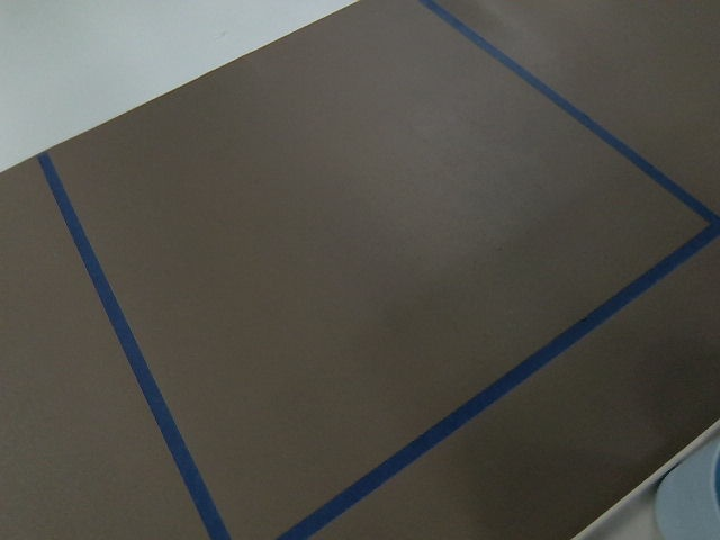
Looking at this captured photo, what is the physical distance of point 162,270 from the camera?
398 mm

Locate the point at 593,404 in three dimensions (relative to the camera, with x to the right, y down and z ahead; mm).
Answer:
(145, 82, 326)

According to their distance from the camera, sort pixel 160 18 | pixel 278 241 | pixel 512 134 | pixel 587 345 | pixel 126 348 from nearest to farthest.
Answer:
1. pixel 587 345
2. pixel 126 348
3. pixel 278 241
4. pixel 512 134
5. pixel 160 18

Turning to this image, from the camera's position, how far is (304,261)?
39.3 centimetres

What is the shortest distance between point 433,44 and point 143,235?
32.1 centimetres

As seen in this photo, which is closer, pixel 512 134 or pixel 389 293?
pixel 389 293

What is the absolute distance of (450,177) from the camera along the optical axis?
42.3 centimetres

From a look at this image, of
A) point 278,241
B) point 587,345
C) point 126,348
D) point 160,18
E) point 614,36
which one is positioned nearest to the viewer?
point 587,345

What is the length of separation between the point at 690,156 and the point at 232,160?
1.226ft

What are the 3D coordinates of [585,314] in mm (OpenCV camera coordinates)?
(153, 28, 356)

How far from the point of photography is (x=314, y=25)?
53.1 cm

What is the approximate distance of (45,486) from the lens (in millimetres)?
325

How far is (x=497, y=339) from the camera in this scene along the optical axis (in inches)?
13.85

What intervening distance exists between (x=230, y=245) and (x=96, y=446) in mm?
165

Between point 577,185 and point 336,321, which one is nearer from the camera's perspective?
point 336,321

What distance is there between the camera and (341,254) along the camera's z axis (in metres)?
0.394

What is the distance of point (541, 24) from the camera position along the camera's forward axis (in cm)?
50.6

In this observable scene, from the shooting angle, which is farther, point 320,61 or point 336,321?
point 320,61

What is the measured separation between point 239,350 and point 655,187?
0.336 metres

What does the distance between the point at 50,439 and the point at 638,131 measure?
1.628ft

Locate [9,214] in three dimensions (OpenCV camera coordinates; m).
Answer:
(-0.295, -0.049, 0.437)

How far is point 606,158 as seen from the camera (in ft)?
1.379

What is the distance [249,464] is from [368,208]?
8.08 inches
